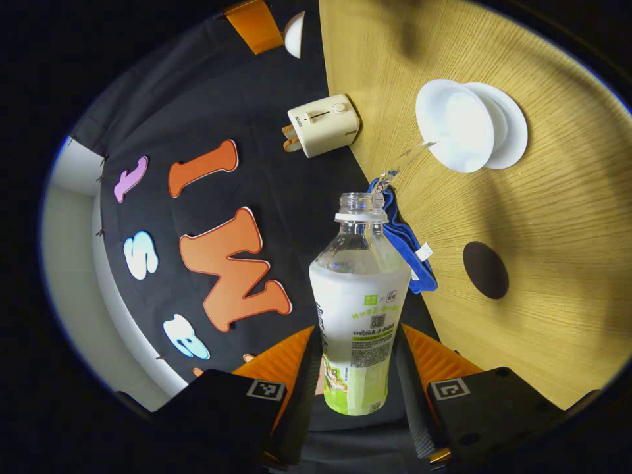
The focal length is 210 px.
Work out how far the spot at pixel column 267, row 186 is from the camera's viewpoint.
638 millimetres
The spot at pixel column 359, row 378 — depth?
101 millimetres
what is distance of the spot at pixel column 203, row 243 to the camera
619 millimetres
